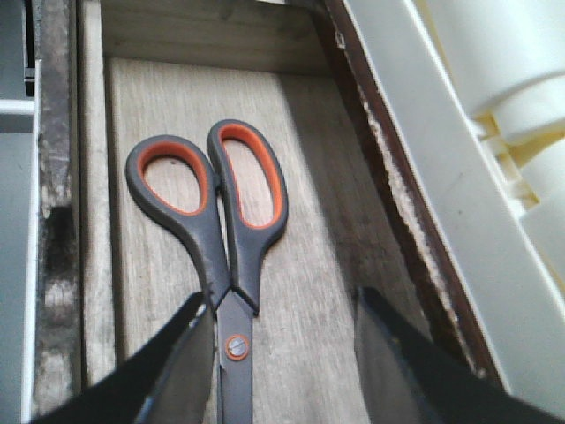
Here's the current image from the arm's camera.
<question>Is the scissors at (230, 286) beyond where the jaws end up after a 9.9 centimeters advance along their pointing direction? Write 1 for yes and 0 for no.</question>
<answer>0</answer>
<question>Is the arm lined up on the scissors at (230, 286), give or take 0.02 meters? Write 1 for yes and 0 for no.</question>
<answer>0</answer>
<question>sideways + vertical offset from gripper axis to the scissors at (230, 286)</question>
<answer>left: 2.4 centimeters, down: 3.1 centimeters</answer>
